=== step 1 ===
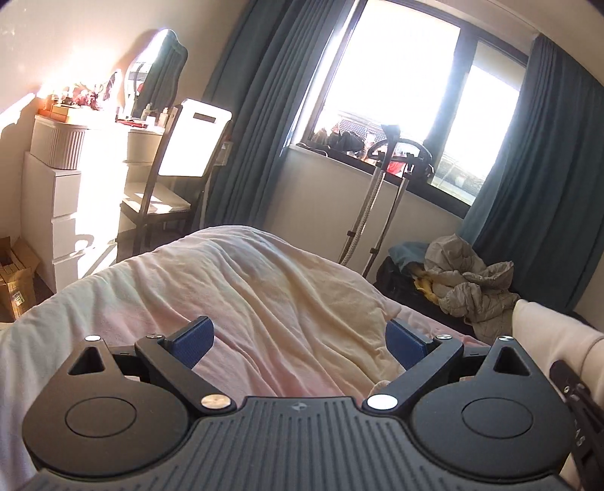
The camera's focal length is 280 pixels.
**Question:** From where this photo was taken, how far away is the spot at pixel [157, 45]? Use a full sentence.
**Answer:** Measured from the camera, the spot at pixel [157, 45] is 1.011 meters away.

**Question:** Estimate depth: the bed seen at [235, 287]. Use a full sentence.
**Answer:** The distance between the lens and the bed seen at [235, 287] is 0.400 meters.

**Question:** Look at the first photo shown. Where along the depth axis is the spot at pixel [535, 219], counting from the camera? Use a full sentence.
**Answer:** The camera sees the spot at pixel [535, 219] at a depth of 1.299 meters.

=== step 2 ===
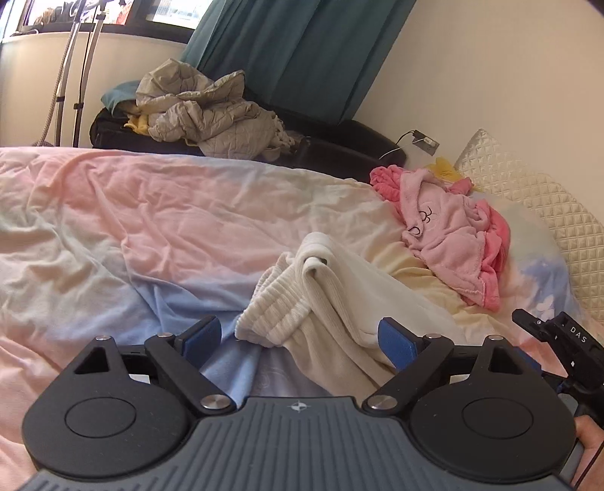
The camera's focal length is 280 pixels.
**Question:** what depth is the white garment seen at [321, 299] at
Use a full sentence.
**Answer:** In this image, the depth of the white garment seen at [321, 299] is roughly 0.206 meters.

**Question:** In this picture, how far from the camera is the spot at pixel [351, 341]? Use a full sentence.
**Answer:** The distance between the camera and the spot at pixel [351, 341] comes out to 0.214 meters.

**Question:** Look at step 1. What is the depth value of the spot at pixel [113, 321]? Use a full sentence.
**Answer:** By my estimate, the spot at pixel [113, 321] is 0.252 meters from the camera.

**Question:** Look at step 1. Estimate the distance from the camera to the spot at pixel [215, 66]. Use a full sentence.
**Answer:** The picture puts the spot at pixel [215, 66] at a depth of 1.565 meters.

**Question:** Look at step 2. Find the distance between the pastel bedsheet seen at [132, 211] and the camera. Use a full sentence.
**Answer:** The picture puts the pastel bedsheet seen at [132, 211] at a depth of 0.343 meters.

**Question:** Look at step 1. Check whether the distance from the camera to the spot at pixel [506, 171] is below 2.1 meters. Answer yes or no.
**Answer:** yes

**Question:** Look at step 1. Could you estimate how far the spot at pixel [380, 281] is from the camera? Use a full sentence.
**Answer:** The picture puts the spot at pixel [380, 281] at a depth of 1.367 meters.

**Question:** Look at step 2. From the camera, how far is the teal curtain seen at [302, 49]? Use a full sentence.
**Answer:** Along the camera's viewing axis, the teal curtain seen at [302, 49] is 1.374 meters out.

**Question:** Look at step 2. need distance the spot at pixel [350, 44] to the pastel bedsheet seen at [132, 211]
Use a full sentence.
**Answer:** Between the spot at pixel [350, 44] and the pastel bedsheet seen at [132, 211], the distance is 1.794 meters.

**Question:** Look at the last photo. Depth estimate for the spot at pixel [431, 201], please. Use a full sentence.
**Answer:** The z-distance from the camera to the spot at pixel [431, 201] is 0.742 meters.

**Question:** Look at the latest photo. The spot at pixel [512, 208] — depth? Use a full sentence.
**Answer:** Seen from the camera, the spot at pixel [512, 208] lies at a depth of 0.734 meters.

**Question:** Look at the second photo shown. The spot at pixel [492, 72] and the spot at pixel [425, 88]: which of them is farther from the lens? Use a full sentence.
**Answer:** Checking the spot at pixel [492, 72] against the spot at pixel [425, 88], the farther from the camera turns out to be the spot at pixel [425, 88].

